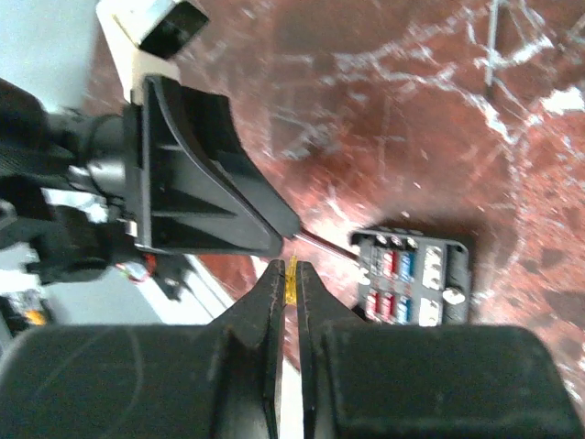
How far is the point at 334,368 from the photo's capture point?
32 mm

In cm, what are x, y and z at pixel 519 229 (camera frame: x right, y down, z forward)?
(15.3, 0.7, 23.9)

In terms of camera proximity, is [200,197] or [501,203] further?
[501,203]

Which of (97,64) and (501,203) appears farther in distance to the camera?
(97,64)

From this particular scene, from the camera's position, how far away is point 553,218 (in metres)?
0.23

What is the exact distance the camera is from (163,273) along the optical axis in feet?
1.60

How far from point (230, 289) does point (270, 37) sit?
0.901 feet

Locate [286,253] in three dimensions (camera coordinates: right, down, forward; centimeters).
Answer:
(-0.6, 3.5, 36.7)

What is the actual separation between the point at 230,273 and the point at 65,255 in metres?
0.18

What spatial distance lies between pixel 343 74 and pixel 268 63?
0.09 m

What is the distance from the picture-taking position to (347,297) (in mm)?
329

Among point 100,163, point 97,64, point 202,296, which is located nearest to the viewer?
point 100,163

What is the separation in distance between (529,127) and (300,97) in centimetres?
18.7

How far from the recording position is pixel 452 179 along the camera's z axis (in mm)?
261

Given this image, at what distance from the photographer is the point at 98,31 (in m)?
0.55

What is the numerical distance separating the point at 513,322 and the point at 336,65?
24.2cm

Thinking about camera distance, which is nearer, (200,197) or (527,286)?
(200,197)

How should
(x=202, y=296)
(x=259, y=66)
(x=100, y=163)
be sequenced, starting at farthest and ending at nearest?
(x=202, y=296)
(x=259, y=66)
(x=100, y=163)

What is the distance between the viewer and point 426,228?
0.28m

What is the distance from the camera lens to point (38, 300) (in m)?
0.83

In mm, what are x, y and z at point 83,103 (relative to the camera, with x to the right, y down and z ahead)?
(-354, -198, 609)

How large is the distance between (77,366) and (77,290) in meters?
0.80

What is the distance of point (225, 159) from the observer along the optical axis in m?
0.25
